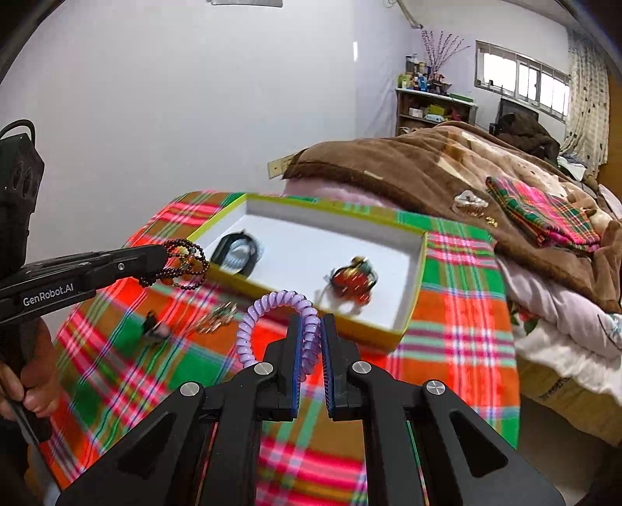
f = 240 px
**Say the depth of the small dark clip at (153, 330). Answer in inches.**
The range from the camera to the small dark clip at (153, 330) is 8.1 inches.

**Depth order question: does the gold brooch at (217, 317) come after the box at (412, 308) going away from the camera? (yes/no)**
yes

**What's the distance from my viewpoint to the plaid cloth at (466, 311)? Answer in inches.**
From the viewpoint of this photo, the plaid cloth at (466, 311) is 8.3 inches away.

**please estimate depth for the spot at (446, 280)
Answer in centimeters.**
From the lens, the spot at (446, 280) is about 24.5 centimeters away.

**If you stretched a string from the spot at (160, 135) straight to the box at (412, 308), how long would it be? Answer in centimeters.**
In the real scene, the spot at (160, 135) and the box at (412, 308) are separated by 95.7 centimeters, point to point.

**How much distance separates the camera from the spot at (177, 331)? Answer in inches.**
The spot at (177, 331) is at a depth of 8.7 inches.

